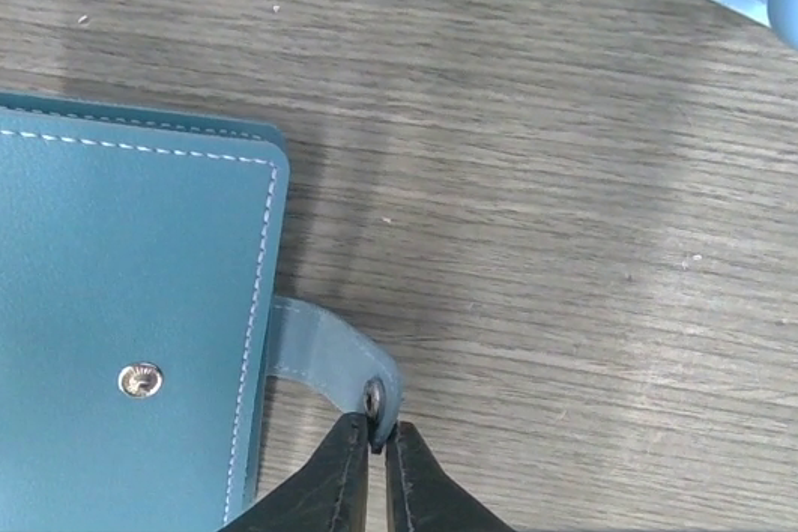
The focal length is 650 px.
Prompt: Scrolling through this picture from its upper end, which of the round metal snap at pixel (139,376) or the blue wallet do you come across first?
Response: the blue wallet

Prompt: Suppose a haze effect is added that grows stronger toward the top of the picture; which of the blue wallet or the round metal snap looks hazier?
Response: the blue wallet

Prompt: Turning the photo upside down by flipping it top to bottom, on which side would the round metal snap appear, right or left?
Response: left

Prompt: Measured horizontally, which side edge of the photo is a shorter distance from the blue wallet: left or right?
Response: left

